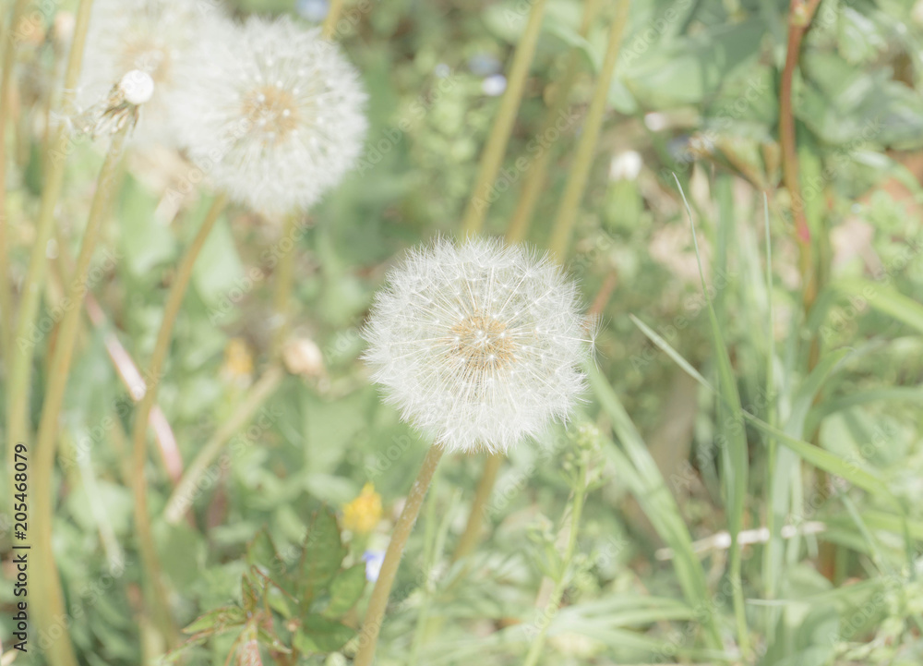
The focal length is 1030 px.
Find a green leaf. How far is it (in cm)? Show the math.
Location: (653, 502)
Endpoints: (590, 366), (720, 646)
Apparent span = sqrt((720 - 590)**2 + (646 - 366)**2) = 309 px
Actual span ~ 7.4 cm
Depth = focal length * actual span / apparent span = 1030 * 7.4 / 309 = 24.7 cm
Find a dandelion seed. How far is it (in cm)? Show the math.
Location: (478, 343)
Endpoints: (371, 313), (583, 376)
Apparent span = sqrt((583 - 371)**2 + (376 - 313)**2) = 221 px
Actual span ~ 3.9 cm
Depth = focal length * actual span / apparent span = 1030 * 3.9 / 221 = 18.2 cm
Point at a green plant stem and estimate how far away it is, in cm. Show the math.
Location: (142, 428)
Endpoints: (168, 642), (220, 195)
Apparent span = sqrt((220 - 168)**2 + (642 - 195)**2) = 450 px
Actual span ~ 10.3 cm
Depth = focal length * actual span / apparent span = 1030 * 10.3 / 450 = 23.6 cm
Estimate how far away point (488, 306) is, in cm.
18.0
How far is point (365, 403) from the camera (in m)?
0.271
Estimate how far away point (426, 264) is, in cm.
18.7
